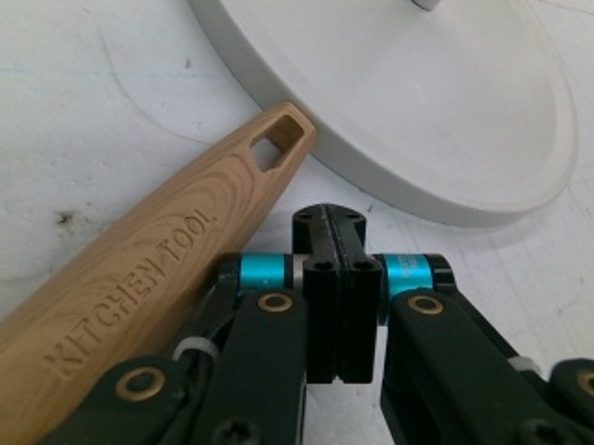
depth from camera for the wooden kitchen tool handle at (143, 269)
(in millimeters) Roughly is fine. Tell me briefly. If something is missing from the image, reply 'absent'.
Estimated at 75 millimeters.

